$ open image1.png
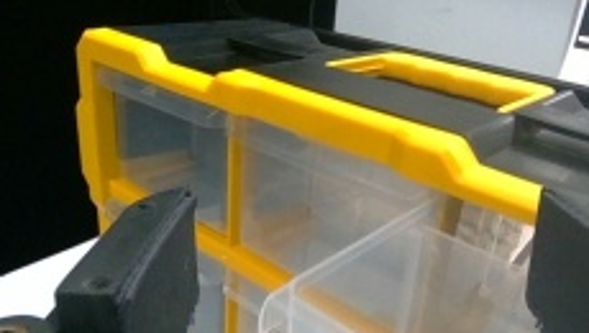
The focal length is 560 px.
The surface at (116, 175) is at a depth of 15.2 inches.
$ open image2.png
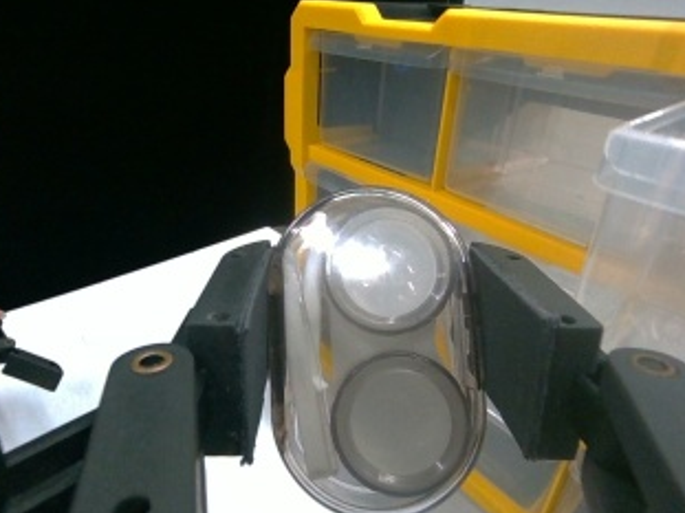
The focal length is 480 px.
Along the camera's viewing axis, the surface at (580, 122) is 8.6 inches out.
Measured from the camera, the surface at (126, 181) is 47.4 inches away.
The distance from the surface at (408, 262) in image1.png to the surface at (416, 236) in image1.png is 0.4 inches.
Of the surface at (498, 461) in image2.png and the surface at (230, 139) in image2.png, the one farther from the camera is the surface at (230, 139) in image2.png.
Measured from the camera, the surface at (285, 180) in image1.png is 10.9 inches away.
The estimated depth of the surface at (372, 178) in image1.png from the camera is 8.9 inches.
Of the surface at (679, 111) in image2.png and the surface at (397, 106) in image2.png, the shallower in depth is the surface at (679, 111) in image2.png.
